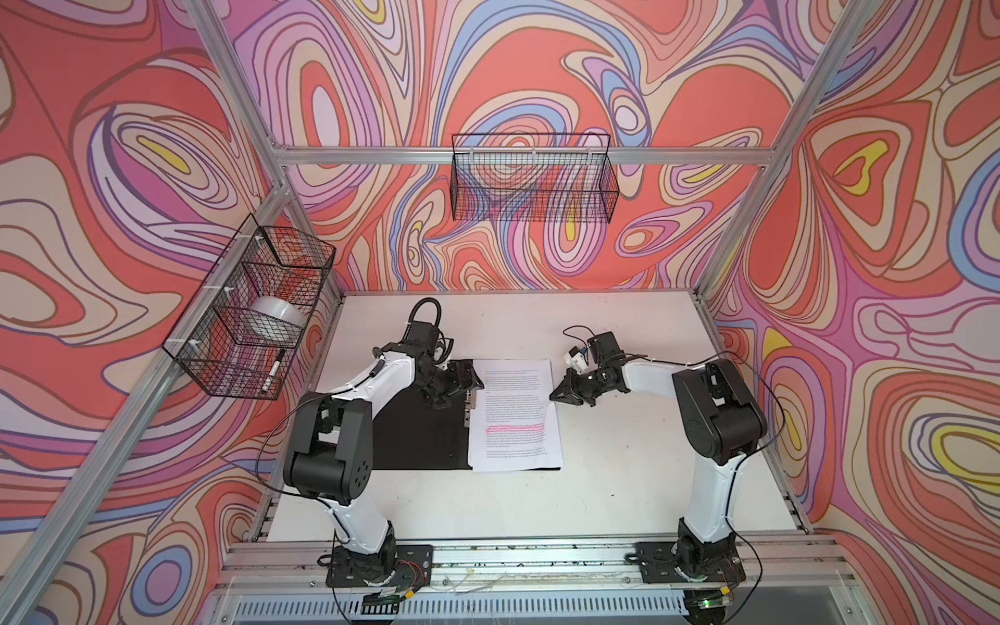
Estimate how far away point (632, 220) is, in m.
1.097
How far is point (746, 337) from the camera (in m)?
1.063
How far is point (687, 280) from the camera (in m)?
1.275
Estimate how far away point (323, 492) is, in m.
0.480
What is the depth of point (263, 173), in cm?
90.7
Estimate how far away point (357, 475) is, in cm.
48.8
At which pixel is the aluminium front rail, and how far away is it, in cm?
(263, 570), 75.4 cm
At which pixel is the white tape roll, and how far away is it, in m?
(272, 319), 0.708 m
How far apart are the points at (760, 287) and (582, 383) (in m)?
0.559
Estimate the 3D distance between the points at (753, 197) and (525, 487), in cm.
93.9
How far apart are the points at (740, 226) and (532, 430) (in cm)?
81.7
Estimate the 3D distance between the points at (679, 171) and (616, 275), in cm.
35.0
